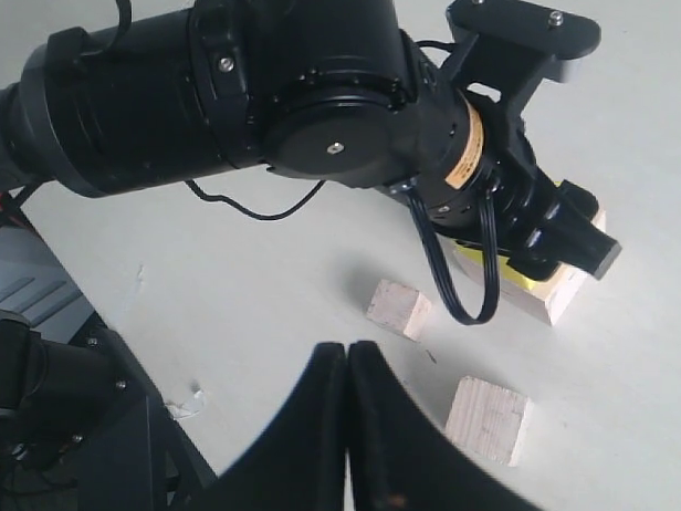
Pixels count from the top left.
estimated depth of the point at <471, 215> (centimetres):
29.1
larger camera distance the point at <4, 290> or the point at <358, 25>:
point at <4, 290>
the point at <636, 90> to the point at <312, 390> straight line (centimetres):
51.7
nearer of the point at <16, 259> and the point at <636, 90>:
point at <636, 90>
depth reading for the point at <544, 477> (centimetres):
42.4
estimated 3D distance, the point at <544, 477> to the point at <358, 25> (centimetres):
37.4
distance from camera to the point at <312, 390> (centimetres):
9.4
